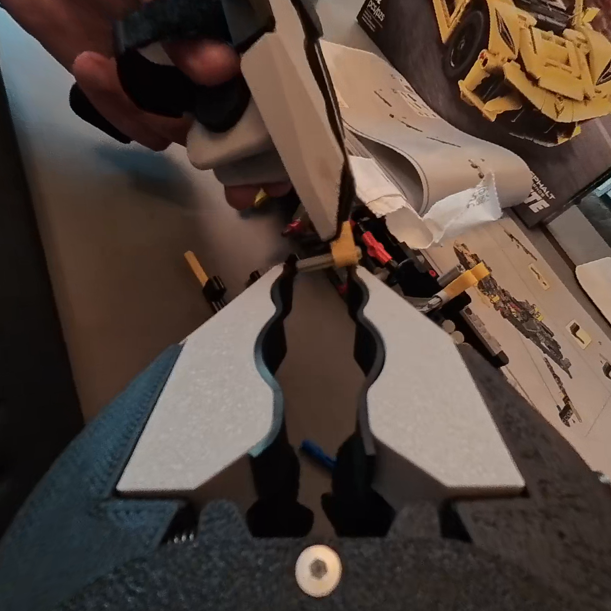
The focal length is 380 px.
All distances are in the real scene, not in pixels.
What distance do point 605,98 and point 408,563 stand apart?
476 millimetres

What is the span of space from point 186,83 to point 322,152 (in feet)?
0.219

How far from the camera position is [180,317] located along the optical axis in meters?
0.190

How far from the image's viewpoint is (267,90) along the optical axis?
0.401ft

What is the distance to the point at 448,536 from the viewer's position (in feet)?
0.204

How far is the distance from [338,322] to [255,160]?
109 mm

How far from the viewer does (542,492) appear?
0.060 meters

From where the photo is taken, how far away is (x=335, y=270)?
24.1 centimetres

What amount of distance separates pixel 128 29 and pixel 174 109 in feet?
0.089

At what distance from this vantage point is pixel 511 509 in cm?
5.8

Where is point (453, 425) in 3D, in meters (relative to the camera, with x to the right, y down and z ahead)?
(0.029, 0.023, 0.072)

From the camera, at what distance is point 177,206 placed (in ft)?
0.740

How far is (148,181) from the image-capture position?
226 mm

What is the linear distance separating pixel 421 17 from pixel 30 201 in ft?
1.636

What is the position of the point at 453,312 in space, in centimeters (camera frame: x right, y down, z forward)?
(9.0, 0.4, 22.4)

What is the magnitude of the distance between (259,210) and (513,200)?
0.947ft

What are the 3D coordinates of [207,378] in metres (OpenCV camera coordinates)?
(-0.022, 0.016, 0.086)

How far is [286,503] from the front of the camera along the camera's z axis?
0.165 metres
